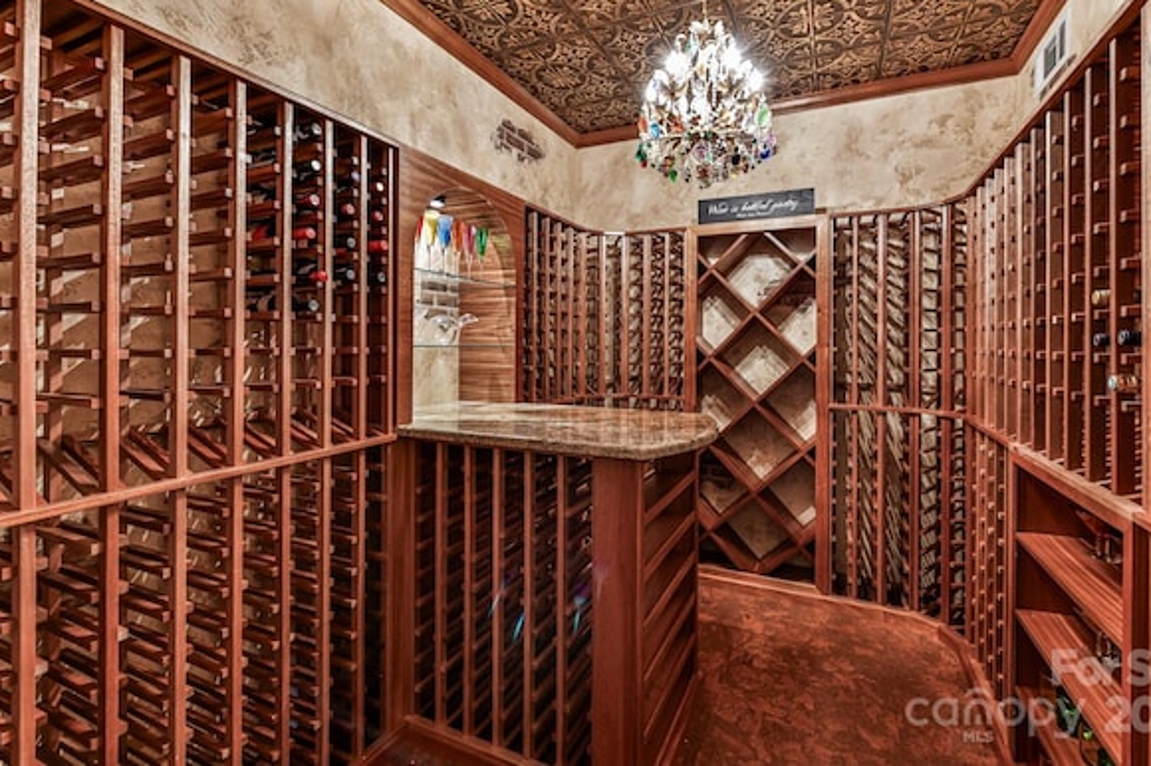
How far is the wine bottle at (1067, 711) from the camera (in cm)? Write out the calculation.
Edges: (1061, 687), (1070, 736)
Real size ≈ 14.2 cm
Size in the image = √((1070 − 1061)² + (736 − 687)²) = 50 px
Focal length ≈ 530 px
Distance = focal length × real size ÷ size in the image = 530 × 14.2 ÷ 50 = 150.5 cm
